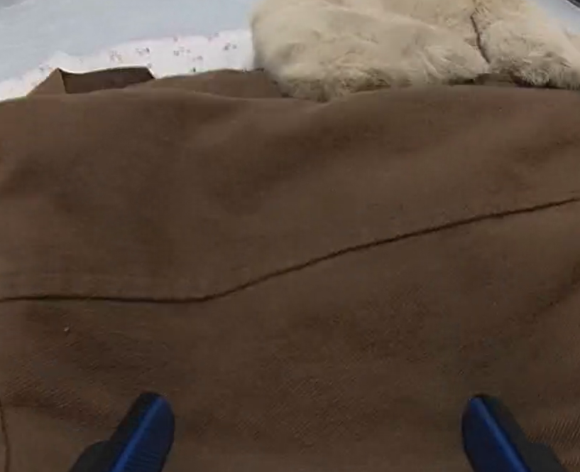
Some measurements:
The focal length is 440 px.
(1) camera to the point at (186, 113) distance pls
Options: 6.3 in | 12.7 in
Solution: 6.3 in
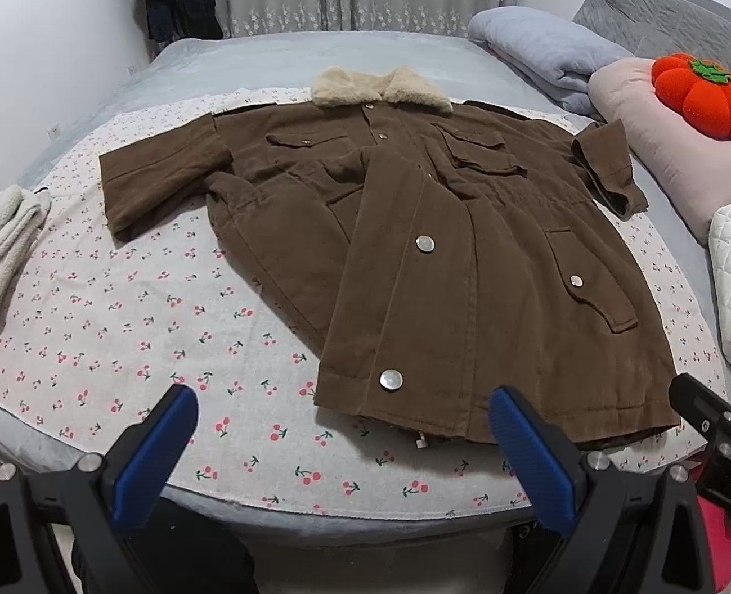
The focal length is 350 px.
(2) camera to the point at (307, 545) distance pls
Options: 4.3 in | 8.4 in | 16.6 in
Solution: 8.4 in
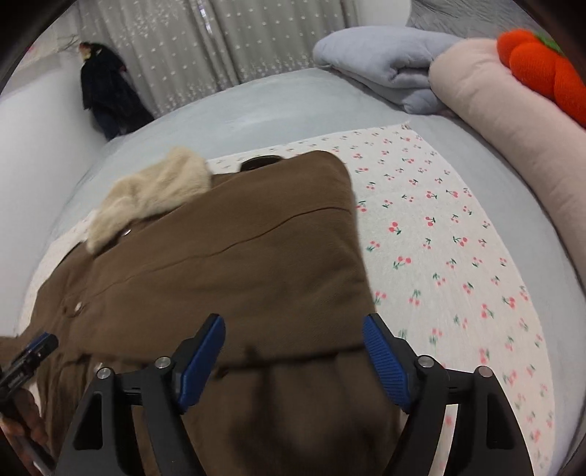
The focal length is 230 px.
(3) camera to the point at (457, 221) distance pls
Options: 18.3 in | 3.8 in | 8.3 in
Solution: 8.3 in
